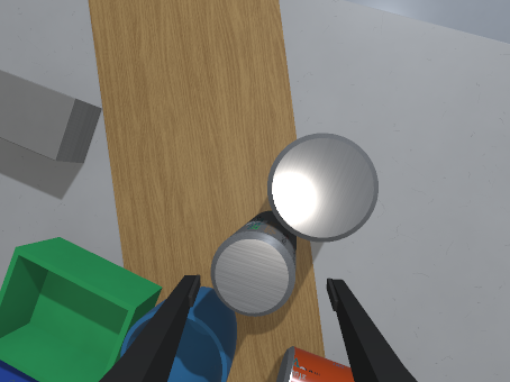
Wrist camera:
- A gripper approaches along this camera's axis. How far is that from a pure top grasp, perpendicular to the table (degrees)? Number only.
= 9
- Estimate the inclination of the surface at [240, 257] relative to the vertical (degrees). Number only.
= 90
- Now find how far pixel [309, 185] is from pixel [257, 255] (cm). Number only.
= 5.7
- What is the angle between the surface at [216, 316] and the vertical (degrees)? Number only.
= 2
